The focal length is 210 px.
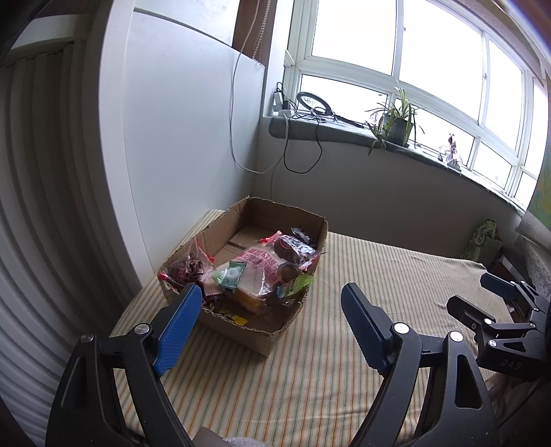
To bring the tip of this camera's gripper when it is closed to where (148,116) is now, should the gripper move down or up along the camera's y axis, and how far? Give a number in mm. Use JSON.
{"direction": "up", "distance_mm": 183}

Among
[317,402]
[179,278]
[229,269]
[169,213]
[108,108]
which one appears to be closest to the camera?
[108,108]

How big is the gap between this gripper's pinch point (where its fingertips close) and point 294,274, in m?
0.155

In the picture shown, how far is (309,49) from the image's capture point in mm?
1030

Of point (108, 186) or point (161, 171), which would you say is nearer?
point (108, 186)

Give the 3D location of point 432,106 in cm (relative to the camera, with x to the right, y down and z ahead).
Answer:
(116.8, -89.0, 100.7)

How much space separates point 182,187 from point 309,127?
1.751 ft

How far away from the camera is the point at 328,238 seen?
1.435 ft

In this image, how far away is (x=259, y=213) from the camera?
429 millimetres

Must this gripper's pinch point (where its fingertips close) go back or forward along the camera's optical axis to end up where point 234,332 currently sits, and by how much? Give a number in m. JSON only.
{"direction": "forward", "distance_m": 0.071}

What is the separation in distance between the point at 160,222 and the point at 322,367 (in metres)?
0.317

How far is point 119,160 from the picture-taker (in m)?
0.188

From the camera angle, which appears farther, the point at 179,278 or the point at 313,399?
the point at 179,278

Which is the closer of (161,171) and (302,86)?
(161,171)

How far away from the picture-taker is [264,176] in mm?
816

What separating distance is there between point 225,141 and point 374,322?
20.22 inches

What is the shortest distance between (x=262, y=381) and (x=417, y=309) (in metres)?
0.286

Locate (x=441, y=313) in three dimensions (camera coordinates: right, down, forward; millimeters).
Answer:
(318, 158, 279)

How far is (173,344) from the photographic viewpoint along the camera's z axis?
0.234 feet

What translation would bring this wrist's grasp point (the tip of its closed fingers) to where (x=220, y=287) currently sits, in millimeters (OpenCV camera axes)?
(-64, 39, 122)

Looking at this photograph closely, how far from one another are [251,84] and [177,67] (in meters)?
0.372

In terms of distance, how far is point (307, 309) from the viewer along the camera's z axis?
0.287 metres

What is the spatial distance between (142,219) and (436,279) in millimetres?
571

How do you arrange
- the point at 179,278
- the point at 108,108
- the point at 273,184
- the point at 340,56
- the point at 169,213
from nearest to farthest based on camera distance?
the point at 108,108 → the point at 179,278 → the point at 169,213 → the point at 273,184 → the point at 340,56

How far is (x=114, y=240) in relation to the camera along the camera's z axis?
225 mm

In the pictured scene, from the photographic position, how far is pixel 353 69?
3.441 feet

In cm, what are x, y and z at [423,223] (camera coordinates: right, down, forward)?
(65.8, -2.4, 75.0)
